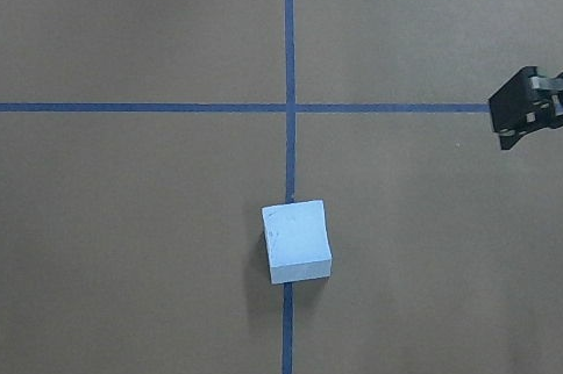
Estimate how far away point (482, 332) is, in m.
0.82
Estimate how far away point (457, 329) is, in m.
0.81
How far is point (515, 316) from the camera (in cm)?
82.1
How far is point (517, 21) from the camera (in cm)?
94.1
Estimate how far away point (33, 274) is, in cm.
82.7
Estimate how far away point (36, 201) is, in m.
0.86
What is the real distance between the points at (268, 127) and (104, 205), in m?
0.19
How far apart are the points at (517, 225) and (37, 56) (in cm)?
56.5
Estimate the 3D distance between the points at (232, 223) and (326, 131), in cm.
14.6
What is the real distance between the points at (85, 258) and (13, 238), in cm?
8.1
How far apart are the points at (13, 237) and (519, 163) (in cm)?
54.2
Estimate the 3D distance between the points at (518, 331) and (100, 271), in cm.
42.7
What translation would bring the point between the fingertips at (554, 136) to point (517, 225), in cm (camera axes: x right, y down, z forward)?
1.2, 8.0, 16.9
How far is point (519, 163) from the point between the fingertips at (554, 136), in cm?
19.7
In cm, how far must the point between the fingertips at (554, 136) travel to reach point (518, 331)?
22.7
